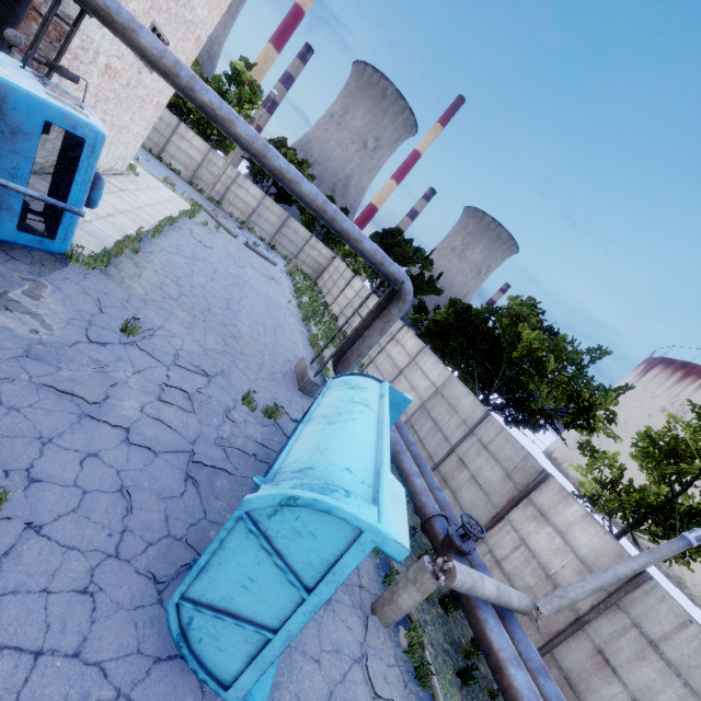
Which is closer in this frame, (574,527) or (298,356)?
(574,527)

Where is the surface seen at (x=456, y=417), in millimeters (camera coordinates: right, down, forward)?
(4099, 2613, 13594)

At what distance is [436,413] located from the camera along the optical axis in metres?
14.5

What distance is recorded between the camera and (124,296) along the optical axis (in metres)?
9.14

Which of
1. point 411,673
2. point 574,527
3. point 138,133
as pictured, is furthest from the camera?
point 138,133

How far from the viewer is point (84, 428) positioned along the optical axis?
17.6ft

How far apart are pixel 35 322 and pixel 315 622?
23.3 feet

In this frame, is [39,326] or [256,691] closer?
[256,691]

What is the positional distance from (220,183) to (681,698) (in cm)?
3857

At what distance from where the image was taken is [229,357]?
34.6 feet

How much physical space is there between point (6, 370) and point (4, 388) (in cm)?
34

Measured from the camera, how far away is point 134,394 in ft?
21.8

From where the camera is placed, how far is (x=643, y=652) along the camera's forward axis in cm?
700

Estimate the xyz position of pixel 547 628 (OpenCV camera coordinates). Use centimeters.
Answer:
(466, 658, 830)

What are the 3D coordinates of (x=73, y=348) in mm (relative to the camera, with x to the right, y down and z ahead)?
(-5018, -30, 6359)

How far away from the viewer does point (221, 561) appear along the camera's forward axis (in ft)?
12.0

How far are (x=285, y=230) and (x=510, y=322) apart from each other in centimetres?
2650

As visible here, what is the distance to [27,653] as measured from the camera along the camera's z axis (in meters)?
3.20

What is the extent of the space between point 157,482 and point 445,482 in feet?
32.3

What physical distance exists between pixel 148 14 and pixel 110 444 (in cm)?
1418

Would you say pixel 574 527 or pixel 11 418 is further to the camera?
pixel 574 527

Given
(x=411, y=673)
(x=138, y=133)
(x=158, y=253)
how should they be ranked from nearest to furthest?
(x=411, y=673) < (x=158, y=253) < (x=138, y=133)

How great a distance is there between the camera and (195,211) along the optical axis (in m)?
22.0
